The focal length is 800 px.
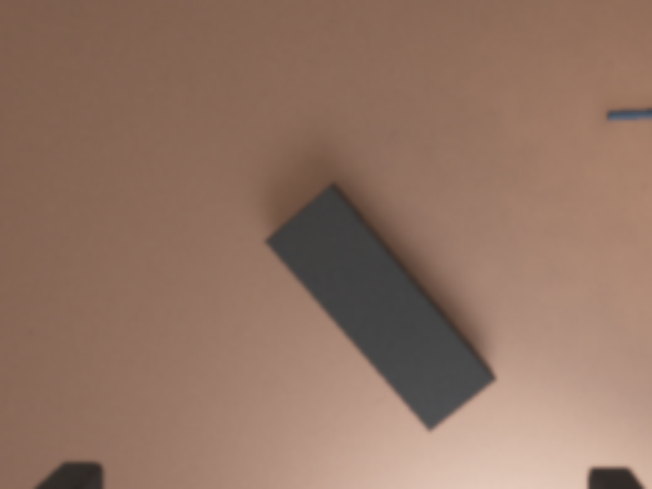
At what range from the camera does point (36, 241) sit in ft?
1.600

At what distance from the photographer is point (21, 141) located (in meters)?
0.481

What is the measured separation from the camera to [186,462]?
498mm

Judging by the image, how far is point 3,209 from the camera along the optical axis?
0.487 meters

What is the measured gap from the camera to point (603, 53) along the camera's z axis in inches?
17.49

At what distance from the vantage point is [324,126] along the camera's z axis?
18.25 inches

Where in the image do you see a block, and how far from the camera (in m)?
[382,307], 0.446 m

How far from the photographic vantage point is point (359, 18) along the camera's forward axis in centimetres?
45.4

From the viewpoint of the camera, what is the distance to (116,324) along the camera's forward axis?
1.608 ft
